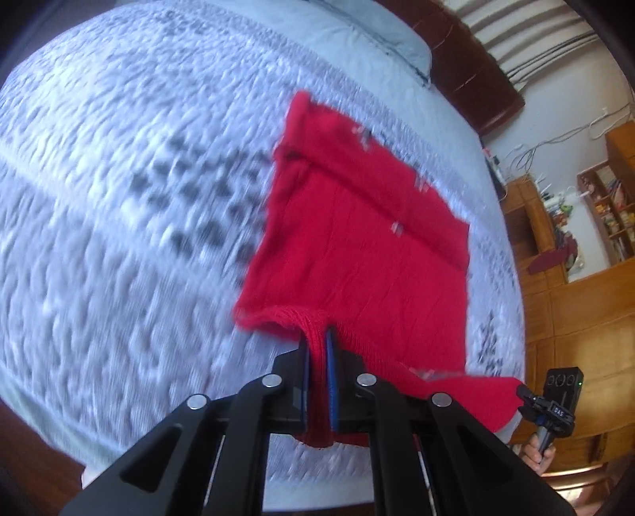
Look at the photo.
Between pixel (x=223, y=198) and pixel (x=435, y=163), the more distant from the lens is pixel (x=435, y=163).
Pixel (x=131, y=349) sits 13.0 centimeters from the camera.
In terms of distance to the camera, between pixel (x=413, y=109) and pixel (x=360, y=140) the larger belongs to pixel (x=413, y=109).
The estimated distance from pixel (x=235, y=117) to pixel (x=357, y=187) is 20.2 centimeters.
